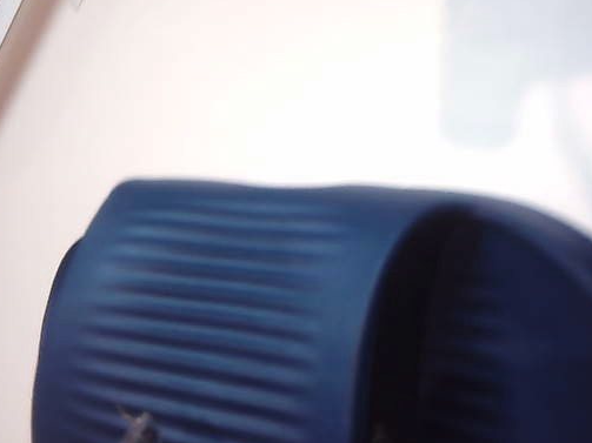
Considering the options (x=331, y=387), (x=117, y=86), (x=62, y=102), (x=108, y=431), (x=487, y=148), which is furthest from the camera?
(x=62, y=102)

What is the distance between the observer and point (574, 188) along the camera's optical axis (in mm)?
132

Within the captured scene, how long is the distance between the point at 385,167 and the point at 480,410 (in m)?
0.084

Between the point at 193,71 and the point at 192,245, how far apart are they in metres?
0.174

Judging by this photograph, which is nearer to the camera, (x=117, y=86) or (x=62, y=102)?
(x=117, y=86)

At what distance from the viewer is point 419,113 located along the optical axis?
17.2cm

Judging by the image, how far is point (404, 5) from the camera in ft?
0.622

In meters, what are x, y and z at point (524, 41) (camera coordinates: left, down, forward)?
(-0.065, -0.051, 0.152)

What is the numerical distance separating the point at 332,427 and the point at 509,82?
10.8 cm

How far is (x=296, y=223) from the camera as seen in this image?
0.412 ft

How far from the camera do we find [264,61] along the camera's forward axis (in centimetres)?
24.1

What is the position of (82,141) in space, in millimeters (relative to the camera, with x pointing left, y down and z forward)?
(142, -53, 365)

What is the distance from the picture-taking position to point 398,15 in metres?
0.190

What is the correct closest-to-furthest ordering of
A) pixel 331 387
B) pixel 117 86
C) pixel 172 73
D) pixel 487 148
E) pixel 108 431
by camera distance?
pixel 331 387 < pixel 108 431 < pixel 487 148 < pixel 172 73 < pixel 117 86

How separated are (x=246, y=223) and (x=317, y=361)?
0.128 ft

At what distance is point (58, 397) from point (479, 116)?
138 millimetres

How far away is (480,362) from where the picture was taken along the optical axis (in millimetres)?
121

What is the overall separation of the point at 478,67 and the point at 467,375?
0.092 m

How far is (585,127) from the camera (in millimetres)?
134

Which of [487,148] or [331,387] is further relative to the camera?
[487,148]

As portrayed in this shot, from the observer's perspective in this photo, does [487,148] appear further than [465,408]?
Yes

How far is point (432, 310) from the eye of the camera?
0.129 metres

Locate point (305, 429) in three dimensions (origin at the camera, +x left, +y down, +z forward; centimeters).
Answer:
(-0.2, 4.1, 10.6)
